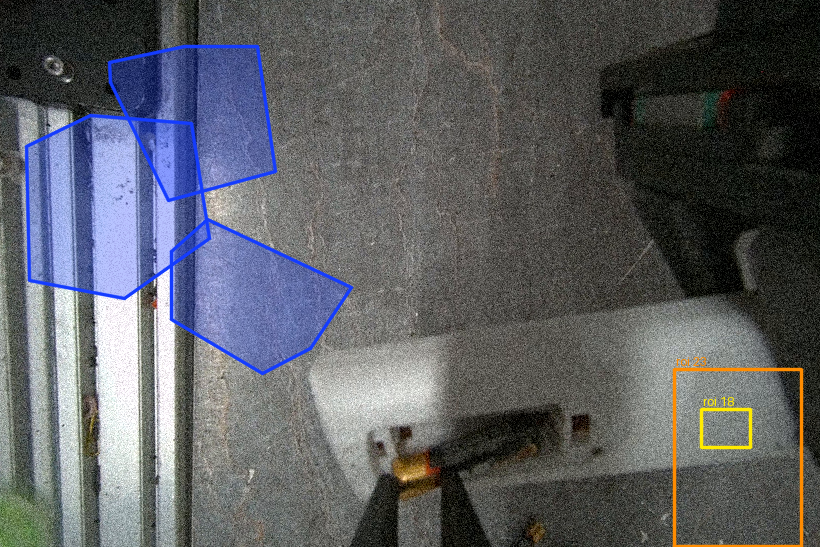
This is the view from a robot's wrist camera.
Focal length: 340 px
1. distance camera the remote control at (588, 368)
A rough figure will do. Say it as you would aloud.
Eighty-three millimetres
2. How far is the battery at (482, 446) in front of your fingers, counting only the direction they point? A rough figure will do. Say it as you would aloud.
Six millimetres
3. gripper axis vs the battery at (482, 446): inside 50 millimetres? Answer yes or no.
Yes
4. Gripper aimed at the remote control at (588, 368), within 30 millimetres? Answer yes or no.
No
